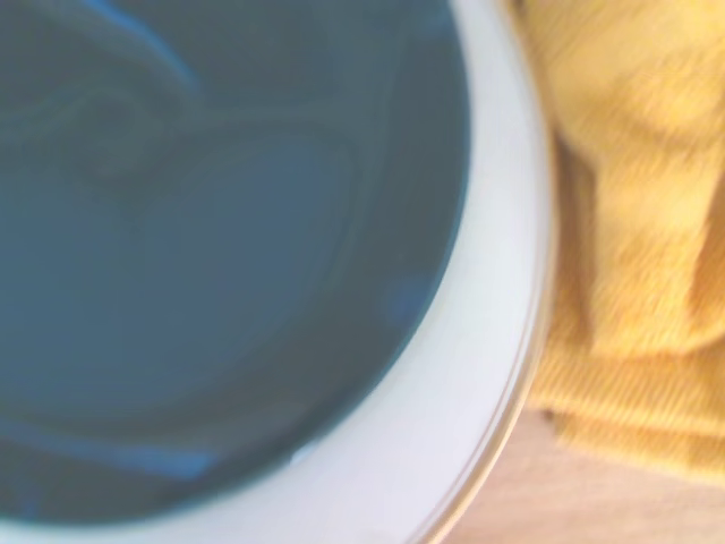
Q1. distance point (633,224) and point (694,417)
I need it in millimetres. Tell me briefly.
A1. In the real scene, point (633,224) and point (694,417) are separated by 59 mm, point to point.

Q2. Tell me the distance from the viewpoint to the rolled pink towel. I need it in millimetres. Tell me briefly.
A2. I can't find the rolled pink towel in this picture.

